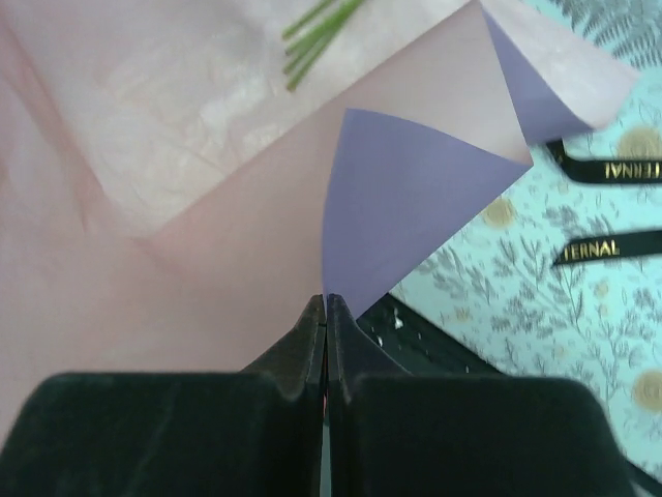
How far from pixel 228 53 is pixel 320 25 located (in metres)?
0.085

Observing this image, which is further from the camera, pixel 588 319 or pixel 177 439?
pixel 588 319

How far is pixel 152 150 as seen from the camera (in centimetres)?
35.7

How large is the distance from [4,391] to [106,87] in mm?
288

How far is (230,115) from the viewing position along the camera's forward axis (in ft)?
1.174

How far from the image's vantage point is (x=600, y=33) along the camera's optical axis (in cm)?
35.9

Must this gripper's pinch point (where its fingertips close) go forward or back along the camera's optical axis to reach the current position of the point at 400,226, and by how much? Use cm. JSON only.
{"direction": "forward", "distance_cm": 15.3}

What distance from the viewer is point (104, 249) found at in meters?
0.361

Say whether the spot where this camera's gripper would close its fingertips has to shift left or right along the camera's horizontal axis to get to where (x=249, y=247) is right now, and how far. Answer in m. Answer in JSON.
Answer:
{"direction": "left", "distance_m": 0.068}

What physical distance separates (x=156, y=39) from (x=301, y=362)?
1.222 ft

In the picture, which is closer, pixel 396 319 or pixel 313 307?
pixel 313 307

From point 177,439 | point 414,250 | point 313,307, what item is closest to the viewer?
point 177,439

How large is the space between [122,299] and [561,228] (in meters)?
0.398

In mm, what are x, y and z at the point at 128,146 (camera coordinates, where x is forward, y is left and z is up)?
(357, 179, 94)

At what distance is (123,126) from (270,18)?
0.529ft

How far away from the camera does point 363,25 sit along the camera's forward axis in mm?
354

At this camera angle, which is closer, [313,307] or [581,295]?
[313,307]

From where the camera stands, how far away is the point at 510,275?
36.5 centimetres

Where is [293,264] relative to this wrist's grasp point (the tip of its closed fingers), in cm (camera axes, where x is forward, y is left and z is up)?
(19.6, 3.1, 0.9)

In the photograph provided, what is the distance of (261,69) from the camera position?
356 mm

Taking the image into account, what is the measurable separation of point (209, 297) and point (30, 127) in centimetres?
21.1

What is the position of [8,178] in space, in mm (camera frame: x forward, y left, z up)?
(351, 282, 65)

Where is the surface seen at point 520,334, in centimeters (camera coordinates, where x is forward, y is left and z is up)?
(36.7, -17.2, -7.4)

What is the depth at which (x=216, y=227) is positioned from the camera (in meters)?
0.353

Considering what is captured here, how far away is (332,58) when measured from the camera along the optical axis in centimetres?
35.6

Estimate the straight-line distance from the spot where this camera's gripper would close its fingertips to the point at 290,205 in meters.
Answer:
0.210

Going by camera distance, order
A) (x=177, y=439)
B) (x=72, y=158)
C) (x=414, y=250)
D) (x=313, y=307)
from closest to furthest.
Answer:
(x=177, y=439), (x=313, y=307), (x=414, y=250), (x=72, y=158)
